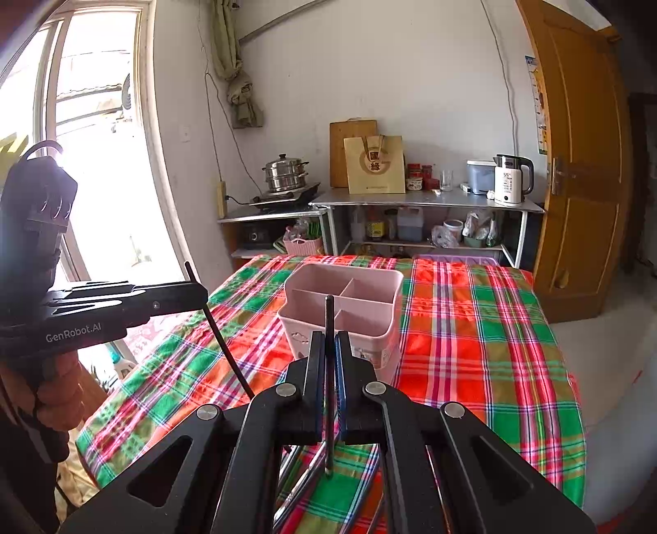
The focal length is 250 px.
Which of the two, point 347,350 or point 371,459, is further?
point 371,459

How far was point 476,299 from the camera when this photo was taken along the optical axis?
0.45 metres

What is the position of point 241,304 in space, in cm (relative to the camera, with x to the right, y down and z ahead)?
(-19.4, 6.6, 55.5)

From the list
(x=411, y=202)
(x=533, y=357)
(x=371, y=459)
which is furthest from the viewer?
(x=411, y=202)

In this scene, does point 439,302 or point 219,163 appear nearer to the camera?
point 439,302

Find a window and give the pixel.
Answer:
(90, 144)

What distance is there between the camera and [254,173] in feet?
5.62

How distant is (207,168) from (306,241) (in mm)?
780

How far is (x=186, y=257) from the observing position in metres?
1.35

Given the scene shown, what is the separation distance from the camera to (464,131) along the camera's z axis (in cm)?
116.9

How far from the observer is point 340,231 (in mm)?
1425

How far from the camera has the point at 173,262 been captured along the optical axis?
1355 mm

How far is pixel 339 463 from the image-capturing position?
0.756 ft

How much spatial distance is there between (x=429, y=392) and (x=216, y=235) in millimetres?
1520

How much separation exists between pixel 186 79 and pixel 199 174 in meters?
0.65

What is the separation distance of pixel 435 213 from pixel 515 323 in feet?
4.07

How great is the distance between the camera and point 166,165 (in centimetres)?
107.7

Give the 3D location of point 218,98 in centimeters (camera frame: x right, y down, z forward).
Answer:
(-70.9, -116.3, 124.8)
